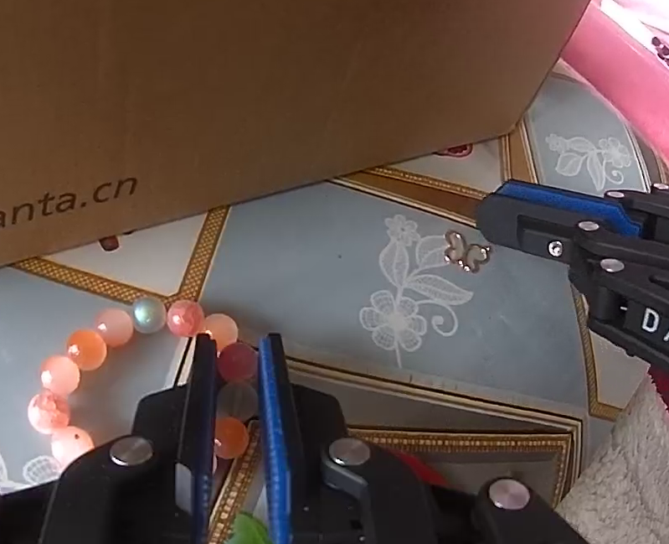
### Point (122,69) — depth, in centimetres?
9.5 centimetres

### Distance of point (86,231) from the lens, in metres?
0.130 metres

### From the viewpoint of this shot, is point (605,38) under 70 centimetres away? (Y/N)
Y

